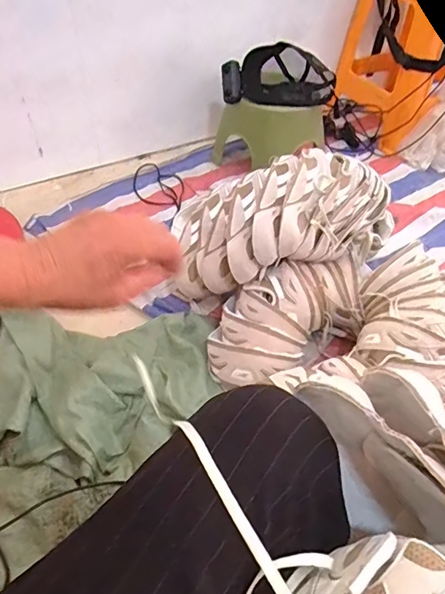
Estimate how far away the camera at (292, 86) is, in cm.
128.5
